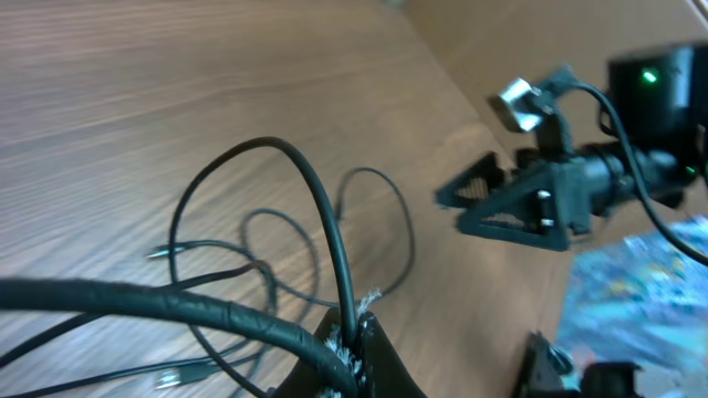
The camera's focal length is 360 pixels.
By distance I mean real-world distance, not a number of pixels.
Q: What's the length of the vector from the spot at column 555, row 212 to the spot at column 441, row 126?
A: 55.3 centimeters.
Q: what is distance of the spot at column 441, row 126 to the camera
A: 78.7 centimeters.
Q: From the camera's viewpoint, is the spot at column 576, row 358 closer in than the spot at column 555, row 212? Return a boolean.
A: False
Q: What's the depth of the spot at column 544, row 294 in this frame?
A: 72.8 centimeters.
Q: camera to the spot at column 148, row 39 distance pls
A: 43.2 centimeters.
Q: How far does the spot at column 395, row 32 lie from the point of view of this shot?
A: 86.0 centimeters.
